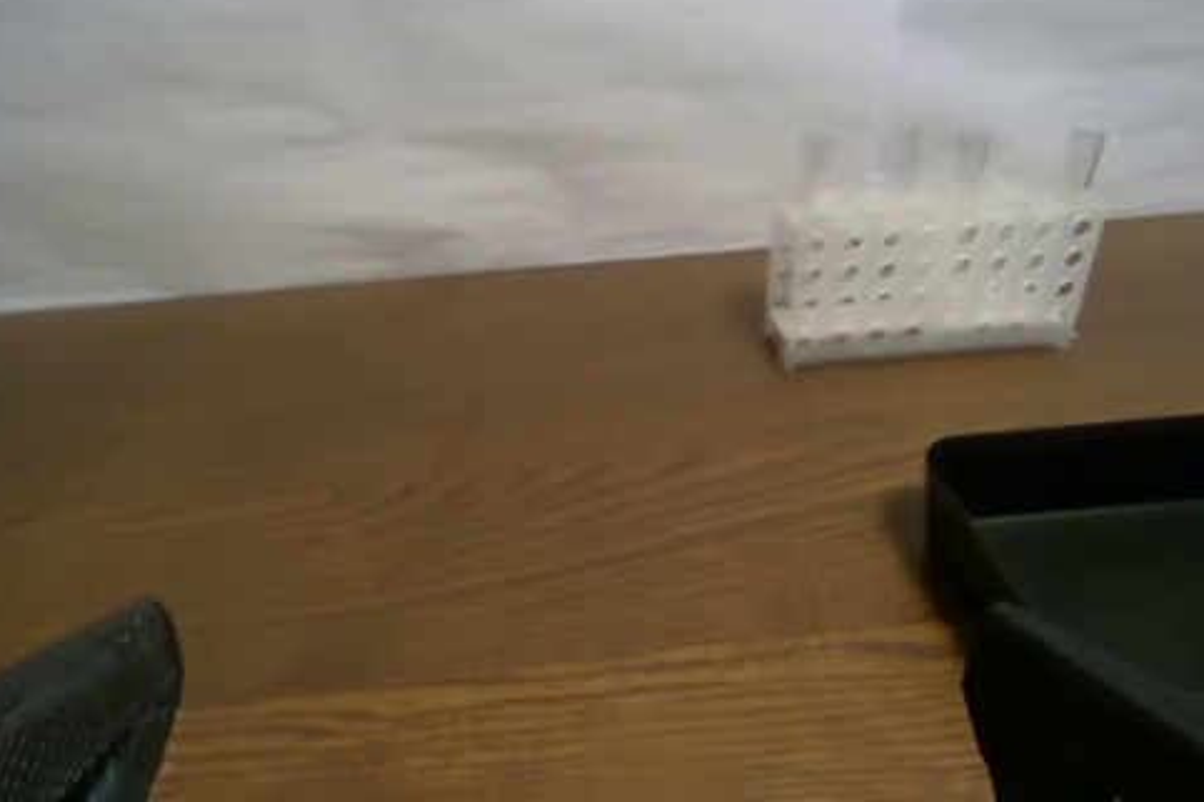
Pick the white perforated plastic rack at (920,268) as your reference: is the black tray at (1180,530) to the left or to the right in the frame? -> right
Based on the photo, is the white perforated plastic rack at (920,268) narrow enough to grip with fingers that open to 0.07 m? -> no
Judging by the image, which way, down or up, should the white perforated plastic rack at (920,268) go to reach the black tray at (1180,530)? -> down
